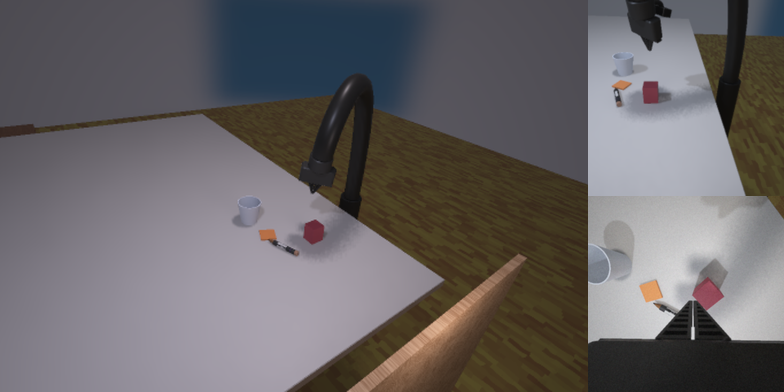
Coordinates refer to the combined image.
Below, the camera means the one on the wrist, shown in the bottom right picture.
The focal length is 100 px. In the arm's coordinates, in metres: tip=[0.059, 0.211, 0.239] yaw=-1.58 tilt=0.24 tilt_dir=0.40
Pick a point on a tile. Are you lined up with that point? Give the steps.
Tile: at (651, 291)
Going straight down, the gripper lands at: (699, 279)
Error right in the image ≈ -0.135 m
Error up in the image ≈ -0.035 m
Image right, in the arm's axes = (cos(yaw), sin(yaw)) = (cos(-1.58), sin(-1.58)) = (-0.009, -1.000)
Image up, in the arm's axes = (-sin(yaw), cos(yaw)) = (1.000, -0.009)
Move = error right · image right + error up · image up = -0.135 · (-0.009, -1.000) + (-0.035) · (1.000, -0.009) = (-0.034, 0.135) m
Goal = tip + move = (0.059, 0.211) + (-0.034, 0.135) = (0.025, 0.346) m
Distance to move = √((-0.034)² + 0.135²) = 0.139 m
Lined up (within 0.02 m)? 0.139 ≥ 0.02, so no
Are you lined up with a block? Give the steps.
Block: at (707, 294)
Going straight down, the gripper lands at: (699, 279)
Error right in the image ≈ 0.020 m
Error up in the image ≈ -0.022 m
Image right, in the arm's axes = (cos(yaw), sin(yaw)) = (cos(-1.58), sin(-1.58)) = (-0.009, -1.000)
Image up, in the arm's axes = (-sin(yaw), cos(yaw)) = (1.000, -0.009)
Move = error right · image right + error up · image up = 0.020 · (-0.009, -1.000) + (-0.022) · (1.000, -0.009) = (-0.022, -0.020) m
Goal = tip + move = (0.059, 0.211) + (-0.022, -0.020) = (0.037, 0.191) m
Distance to move = √((-0.022)² + (-0.020)²) = 0.030 m
Lined up (within 0.02 m)? 0.030 ≥ 0.02, so no
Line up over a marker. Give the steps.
Marker: at (665, 309)
Going straight down, the gripper lands at: (699, 279)
Error right in the image ≈ -0.091 m
Error up in the image ≈ -0.085 m
Image right, in the arm's axes = (cos(yaw), sin(yaw)) = (cos(-1.58), sin(-1.58)) = (-0.009, -1.000)
Image up, in the arm's axes = (-sin(yaw), cos(yaw)) = (1.000, -0.009)
Move = error right · image right + error up · image up = -0.091 · (-0.009, -1.000) + (-0.085) · (1.000, -0.009) = (-0.084, 0.092) m
Goal = tip + move = (0.059, 0.211) + (-0.084, 0.092) = (-0.025, 0.303) m
Distance to move = √((-0.084)² + 0.092²) = 0.125 m
Lined up before the move (within 0.02 m)? 0.125 ≥ 0.02, so no
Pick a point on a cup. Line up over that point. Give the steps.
Cup: at (598, 264)
Going straight down, the gripper lands at: (699, 279)
Error right in the image ≈ -0.249 m
Error up in the image ≈ 0.040 m
Image right, in the arm's axes = (cos(yaw), sin(yaw)) = (cos(-1.58), sin(-1.58)) = (-0.009, -1.000)
Image up, in the arm's axes = (-sin(yaw), cos(yaw)) = (1.000, -0.009)
Move = error right · image right + error up · image up = -0.249 · (-0.009, -1.000) + 0.040 · (1.000, -0.009) = (0.042, 0.249) m
Goal = tip + move = (0.059, 0.211) + (0.042, 0.249) = (0.101, 0.460) m
Distance to move = √(0.042² + 0.249²) = 0.253 m
Lined up before the move (within 0.02 m)? 0.253 ≥ 0.02, so no
